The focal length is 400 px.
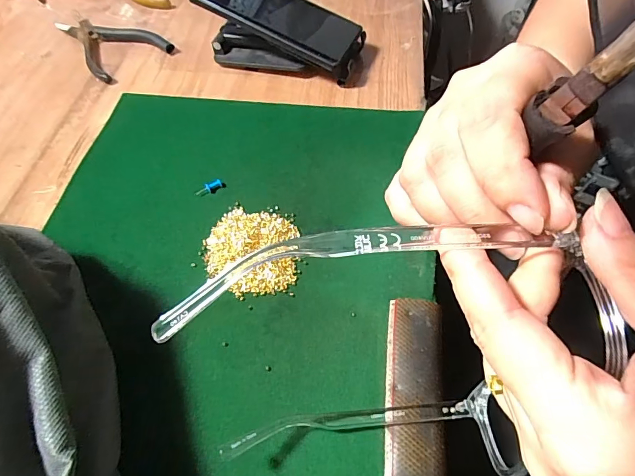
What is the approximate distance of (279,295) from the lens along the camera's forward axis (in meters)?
0.294

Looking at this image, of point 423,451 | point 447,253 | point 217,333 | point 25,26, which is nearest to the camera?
point 447,253

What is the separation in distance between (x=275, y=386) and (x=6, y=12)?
2.031 feet

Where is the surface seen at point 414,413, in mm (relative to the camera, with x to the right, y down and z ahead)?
(58, 104, 241)

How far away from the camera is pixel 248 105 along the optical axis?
0.402m

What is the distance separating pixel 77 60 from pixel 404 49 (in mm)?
366

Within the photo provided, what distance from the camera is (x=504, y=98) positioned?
129 mm

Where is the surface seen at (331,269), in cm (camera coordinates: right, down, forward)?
(1.1, 2.4, 30.2)

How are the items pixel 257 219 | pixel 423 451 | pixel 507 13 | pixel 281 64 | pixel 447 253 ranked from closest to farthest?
1. pixel 447 253
2. pixel 423 451
3. pixel 257 219
4. pixel 281 64
5. pixel 507 13

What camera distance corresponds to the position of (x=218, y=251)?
30.8 centimetres

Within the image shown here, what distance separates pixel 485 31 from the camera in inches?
46.88

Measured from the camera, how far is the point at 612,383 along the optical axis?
10.5cm

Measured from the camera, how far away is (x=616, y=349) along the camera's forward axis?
12.9 cm

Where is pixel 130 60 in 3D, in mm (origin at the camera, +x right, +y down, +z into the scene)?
(-209, -200, 454)

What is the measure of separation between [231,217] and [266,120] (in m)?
0.116

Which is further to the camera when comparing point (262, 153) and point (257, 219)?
point (262, 153)

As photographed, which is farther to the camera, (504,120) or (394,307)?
(394,307)

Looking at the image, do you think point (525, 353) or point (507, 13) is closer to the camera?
point (525, 353)

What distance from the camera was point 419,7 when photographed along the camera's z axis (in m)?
0.490

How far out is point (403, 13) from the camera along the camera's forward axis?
1.592ft

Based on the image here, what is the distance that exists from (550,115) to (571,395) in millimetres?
80

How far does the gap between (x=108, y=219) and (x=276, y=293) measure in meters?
0.161

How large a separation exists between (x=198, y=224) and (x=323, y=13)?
0.268m
